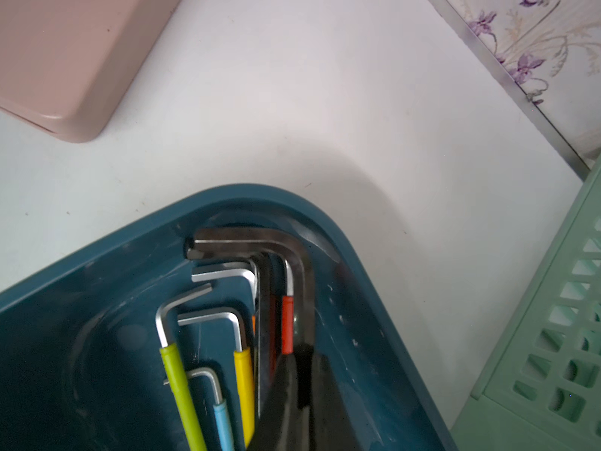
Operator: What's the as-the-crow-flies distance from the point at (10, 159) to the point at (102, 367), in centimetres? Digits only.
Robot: 11.6
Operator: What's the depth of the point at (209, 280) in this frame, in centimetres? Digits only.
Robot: 15.1
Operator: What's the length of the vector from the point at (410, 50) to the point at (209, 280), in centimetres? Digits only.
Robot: 22.4
